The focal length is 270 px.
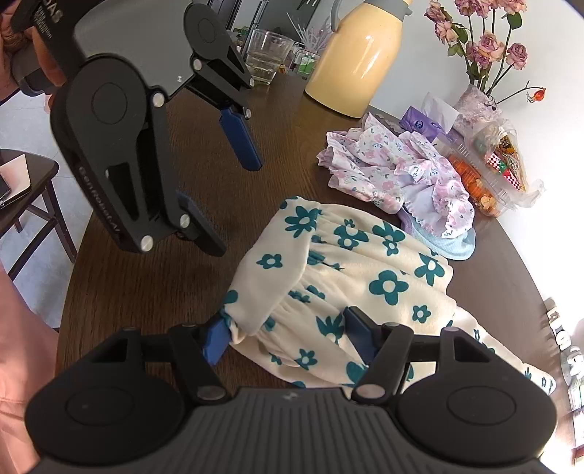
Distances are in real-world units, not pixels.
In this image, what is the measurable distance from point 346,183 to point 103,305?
0.236 m

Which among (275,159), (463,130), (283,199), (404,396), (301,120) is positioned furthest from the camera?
(463,130)

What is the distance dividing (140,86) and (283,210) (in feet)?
0.429

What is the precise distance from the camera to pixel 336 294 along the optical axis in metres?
0.155

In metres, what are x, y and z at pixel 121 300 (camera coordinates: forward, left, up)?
(0.141, 0.104, -0.032)

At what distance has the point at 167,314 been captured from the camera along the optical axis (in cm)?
14.9

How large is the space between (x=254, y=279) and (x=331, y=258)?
0.168 feet

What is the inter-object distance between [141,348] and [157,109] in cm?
10.0

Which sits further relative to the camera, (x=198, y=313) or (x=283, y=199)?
(x=283, y=199)

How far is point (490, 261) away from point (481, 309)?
0.505ft

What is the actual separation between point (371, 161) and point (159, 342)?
339mm

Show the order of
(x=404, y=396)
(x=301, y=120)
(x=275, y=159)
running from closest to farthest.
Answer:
1. (x=404, y=396)
2. (x=275, y=159)
3. (x=301, y=120)

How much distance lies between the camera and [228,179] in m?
0.247

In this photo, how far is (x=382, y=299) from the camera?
171mm

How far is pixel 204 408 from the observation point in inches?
1.91

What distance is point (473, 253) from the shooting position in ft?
1.196

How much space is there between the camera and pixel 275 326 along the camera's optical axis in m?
0.122

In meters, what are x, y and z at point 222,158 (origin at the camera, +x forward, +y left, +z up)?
(0.266, 0.072, 0.093)

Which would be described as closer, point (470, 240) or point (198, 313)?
point (198, 313)

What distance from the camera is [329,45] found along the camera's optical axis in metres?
0.438

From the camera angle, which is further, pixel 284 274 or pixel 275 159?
pixel 275 159

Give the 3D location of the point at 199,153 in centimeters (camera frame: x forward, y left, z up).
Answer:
(25.7, 9.5, 9.7)

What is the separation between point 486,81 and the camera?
48.2 cm
